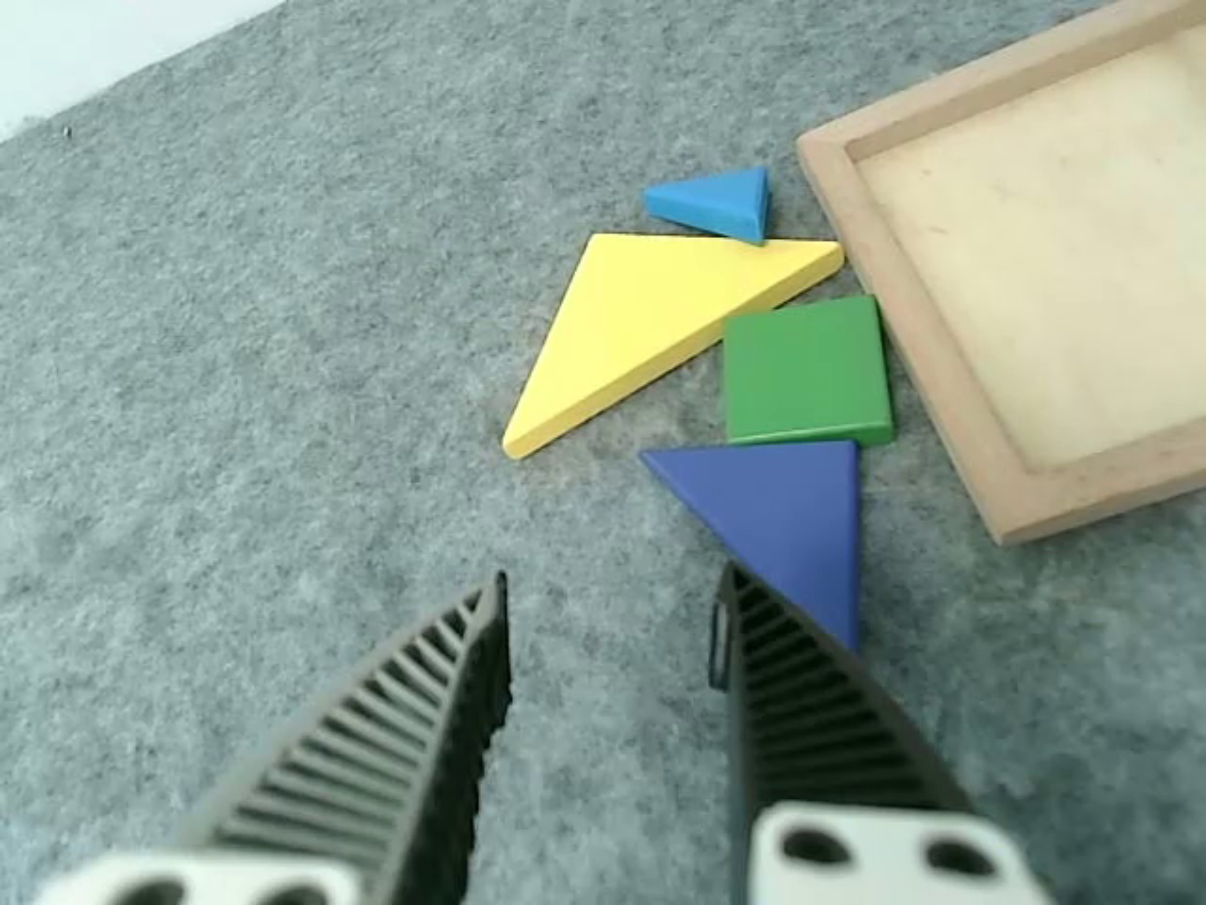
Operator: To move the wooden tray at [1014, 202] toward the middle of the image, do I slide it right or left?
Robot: left
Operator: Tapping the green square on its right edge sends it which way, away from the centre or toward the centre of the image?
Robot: toward the centre
